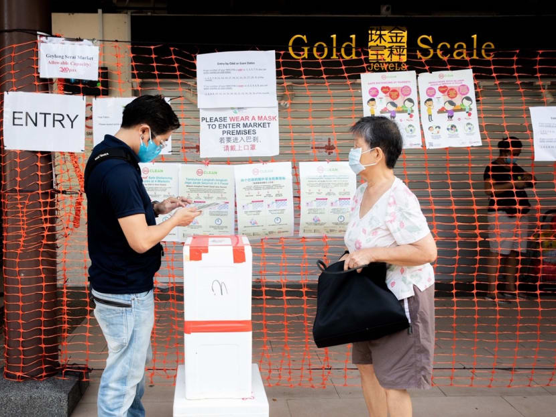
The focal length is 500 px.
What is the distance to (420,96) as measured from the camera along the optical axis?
372cm

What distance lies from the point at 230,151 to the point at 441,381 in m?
2.44

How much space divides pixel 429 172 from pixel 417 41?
168 cm

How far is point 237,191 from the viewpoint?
3560mm

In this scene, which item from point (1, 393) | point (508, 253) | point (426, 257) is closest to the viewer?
point (426, 257)

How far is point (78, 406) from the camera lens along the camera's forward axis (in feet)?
11.4

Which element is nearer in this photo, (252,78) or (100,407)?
(100,407)

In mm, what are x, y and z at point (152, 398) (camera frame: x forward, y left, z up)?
(3603, 900, -1364)

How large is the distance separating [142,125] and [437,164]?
16.9ft

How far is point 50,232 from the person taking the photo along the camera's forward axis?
3472 mm

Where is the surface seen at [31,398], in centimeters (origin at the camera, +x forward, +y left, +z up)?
(325, 160, -123)

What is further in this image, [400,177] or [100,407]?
[400,177]

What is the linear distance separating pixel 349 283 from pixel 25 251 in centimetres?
225

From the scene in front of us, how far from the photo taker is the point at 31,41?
3345 mm

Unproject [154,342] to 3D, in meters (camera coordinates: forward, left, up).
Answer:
(4.41, 1.08, -1.18)

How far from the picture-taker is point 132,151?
2.41 meters

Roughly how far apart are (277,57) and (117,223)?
14.7 ft

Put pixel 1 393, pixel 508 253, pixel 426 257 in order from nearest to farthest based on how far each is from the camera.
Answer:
pixel 426 257 → pixel 1 393 → pixel 508 253

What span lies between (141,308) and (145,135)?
84 centimetres

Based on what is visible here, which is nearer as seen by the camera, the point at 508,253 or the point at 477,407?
the point at 477,407

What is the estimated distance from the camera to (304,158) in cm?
642

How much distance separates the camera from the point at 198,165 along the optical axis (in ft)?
11.8

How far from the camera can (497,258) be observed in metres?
5.99
